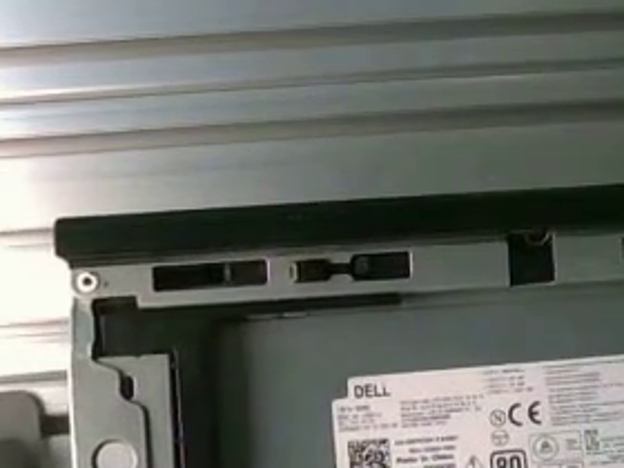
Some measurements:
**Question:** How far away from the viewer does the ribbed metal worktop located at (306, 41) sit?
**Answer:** 15.5 inches.

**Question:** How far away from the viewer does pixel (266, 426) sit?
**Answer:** 8.3 inches.

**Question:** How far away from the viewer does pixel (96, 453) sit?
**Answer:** 7.8 inches.

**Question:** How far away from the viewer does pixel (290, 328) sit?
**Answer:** 8.5 inches.

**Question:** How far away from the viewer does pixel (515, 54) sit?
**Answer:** 15.5 inches.

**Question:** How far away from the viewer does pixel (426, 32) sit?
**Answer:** 15.5 inches.

